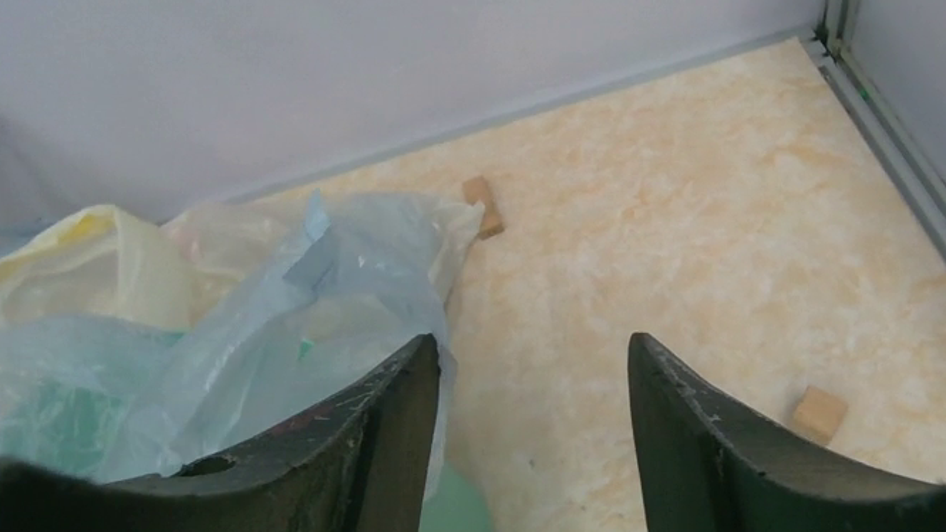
fingers to the trash bag near (110, 399) how far
[m]
0.252
